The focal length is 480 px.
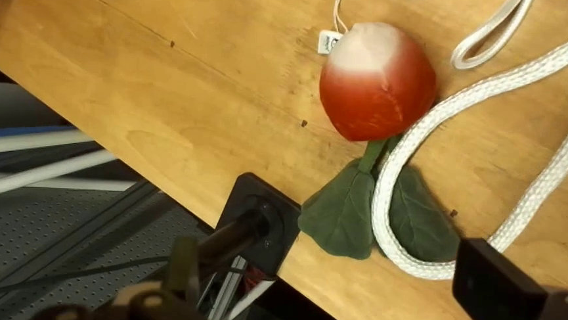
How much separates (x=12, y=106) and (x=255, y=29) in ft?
3.78

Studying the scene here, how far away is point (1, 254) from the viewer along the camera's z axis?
98.8 cm

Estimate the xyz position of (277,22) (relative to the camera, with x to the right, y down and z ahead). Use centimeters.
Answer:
(-0.6, -11.5, 41.2)

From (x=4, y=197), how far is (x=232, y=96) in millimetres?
979

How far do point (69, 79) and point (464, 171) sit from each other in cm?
42.5

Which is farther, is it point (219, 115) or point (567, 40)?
point (219, 115)

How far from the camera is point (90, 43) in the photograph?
0.51 meters

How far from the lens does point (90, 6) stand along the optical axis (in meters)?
0.50

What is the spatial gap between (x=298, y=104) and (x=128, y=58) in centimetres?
19.6

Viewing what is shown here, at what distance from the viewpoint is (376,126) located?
0.33m

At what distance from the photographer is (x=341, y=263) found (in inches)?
17.23

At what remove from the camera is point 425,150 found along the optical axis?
383mm

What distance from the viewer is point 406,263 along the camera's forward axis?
15.12 inches

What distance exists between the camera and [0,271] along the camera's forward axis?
3.076 ft

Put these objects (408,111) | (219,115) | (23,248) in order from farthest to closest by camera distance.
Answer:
1. (23,248)
2. (219,115)
3. (408,111)

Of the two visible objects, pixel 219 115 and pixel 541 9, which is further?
pixel 219 115

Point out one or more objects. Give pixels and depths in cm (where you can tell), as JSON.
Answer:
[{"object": "thick white rope", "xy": [537, 71]}, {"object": "red-and-white radish", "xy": [379, 86], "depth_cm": 31.2}]

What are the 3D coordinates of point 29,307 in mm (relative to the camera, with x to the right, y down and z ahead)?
(-528, 307, 939)
